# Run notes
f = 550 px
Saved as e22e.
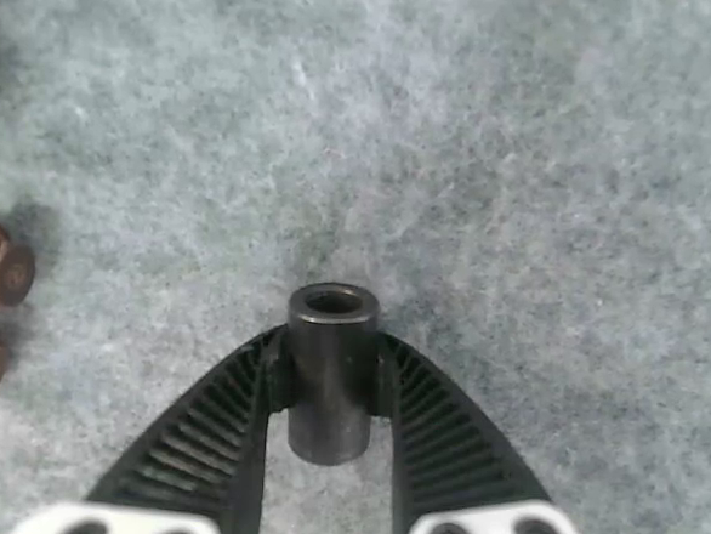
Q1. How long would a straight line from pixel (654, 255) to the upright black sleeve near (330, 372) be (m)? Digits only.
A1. 0.081

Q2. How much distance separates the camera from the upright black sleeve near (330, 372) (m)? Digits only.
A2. 0.110

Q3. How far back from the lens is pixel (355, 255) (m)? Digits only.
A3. 0.126

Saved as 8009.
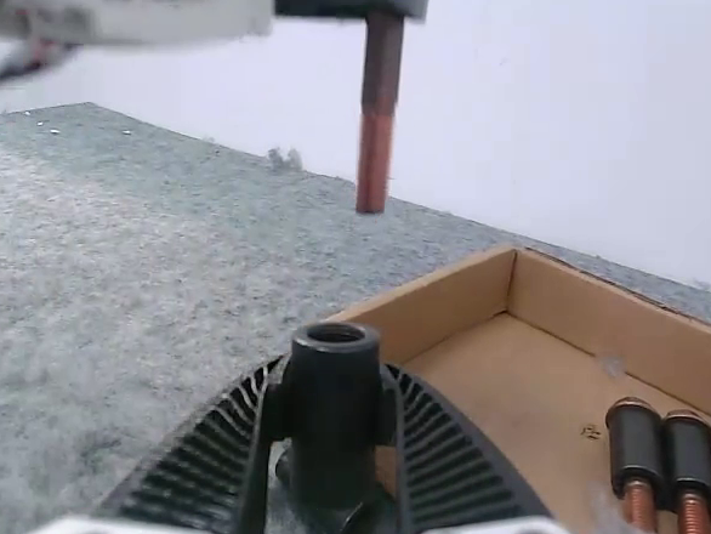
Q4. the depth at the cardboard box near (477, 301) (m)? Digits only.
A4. 0.288

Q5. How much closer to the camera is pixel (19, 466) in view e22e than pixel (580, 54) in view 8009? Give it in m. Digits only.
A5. 0.243

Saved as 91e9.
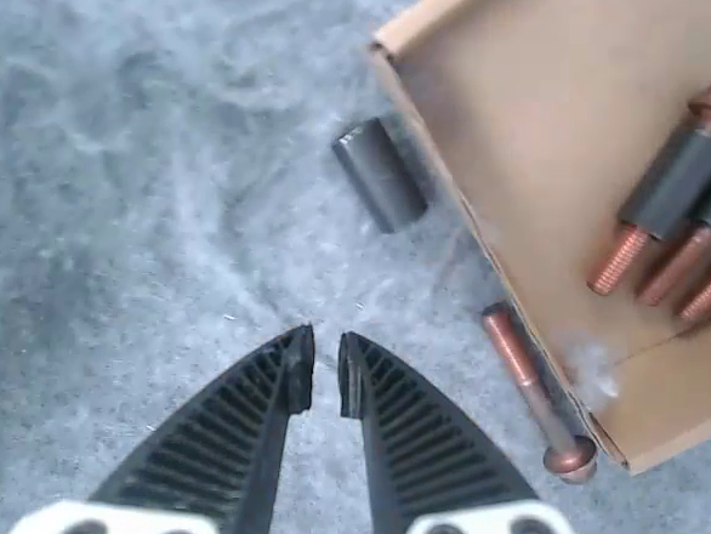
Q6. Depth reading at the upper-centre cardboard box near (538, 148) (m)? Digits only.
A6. 0.187

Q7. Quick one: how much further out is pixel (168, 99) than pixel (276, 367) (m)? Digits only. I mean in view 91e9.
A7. 0.070

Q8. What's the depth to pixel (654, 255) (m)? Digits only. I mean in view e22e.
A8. 0.127

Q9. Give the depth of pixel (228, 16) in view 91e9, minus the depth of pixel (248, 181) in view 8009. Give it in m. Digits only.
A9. -0.294

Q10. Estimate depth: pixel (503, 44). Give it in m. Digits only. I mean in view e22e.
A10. 0.119

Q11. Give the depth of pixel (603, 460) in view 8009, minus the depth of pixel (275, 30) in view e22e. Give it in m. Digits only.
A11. 0.103

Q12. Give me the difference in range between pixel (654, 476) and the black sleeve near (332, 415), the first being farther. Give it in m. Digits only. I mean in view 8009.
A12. 0.082

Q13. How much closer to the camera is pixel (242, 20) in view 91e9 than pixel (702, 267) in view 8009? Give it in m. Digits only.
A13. 0.200

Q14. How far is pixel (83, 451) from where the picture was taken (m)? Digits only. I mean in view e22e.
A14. 0.132

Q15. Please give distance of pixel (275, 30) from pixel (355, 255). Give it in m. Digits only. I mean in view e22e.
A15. 0.052

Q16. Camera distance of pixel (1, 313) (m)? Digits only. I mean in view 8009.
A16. 0.266

